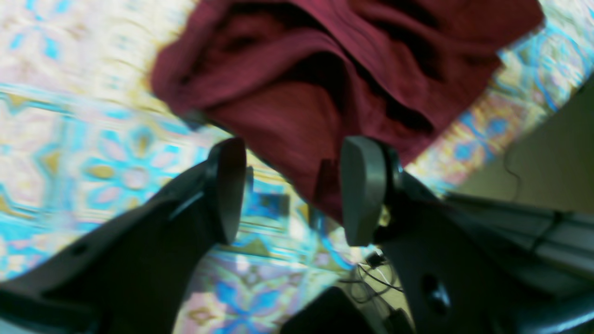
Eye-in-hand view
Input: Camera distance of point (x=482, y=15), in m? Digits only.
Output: 0.201
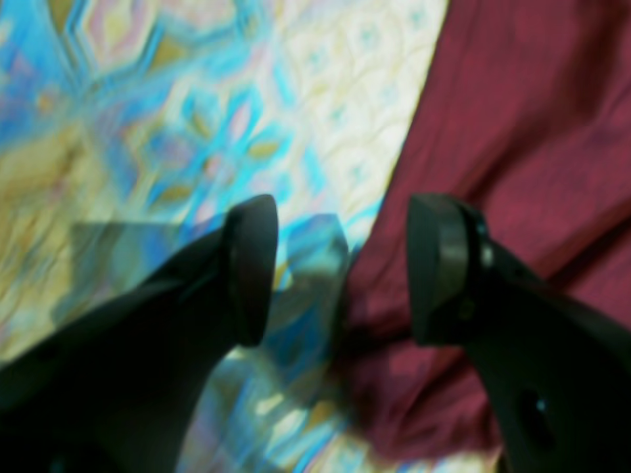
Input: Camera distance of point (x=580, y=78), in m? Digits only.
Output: 0.187
